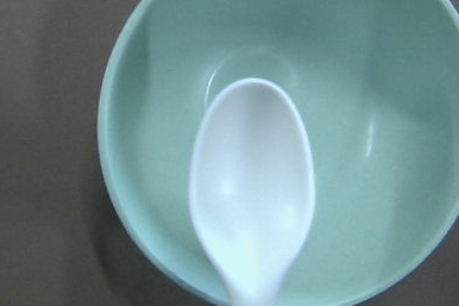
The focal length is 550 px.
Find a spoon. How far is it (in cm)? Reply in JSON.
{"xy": [251, 189], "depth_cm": 15.2}
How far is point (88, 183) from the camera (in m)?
0.237
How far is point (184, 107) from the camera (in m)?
0.227
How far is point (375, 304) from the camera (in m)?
0.254
